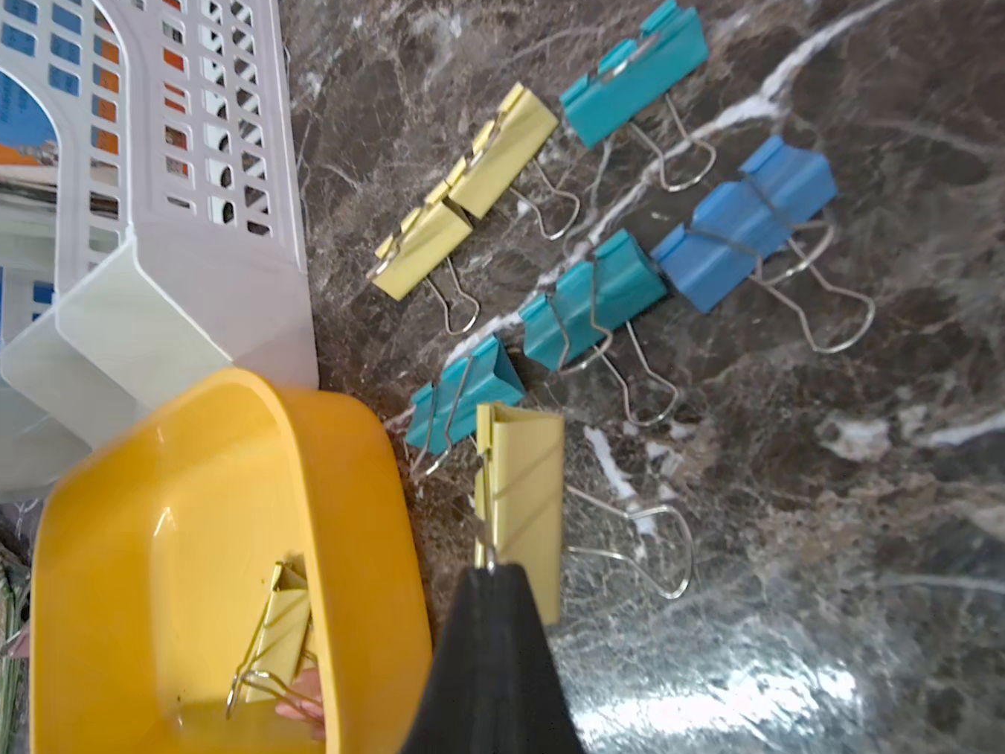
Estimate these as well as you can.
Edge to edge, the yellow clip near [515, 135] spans 2.3 cm.
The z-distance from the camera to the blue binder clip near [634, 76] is 17.7 cm.
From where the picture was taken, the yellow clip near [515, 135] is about 20.4 cm away.
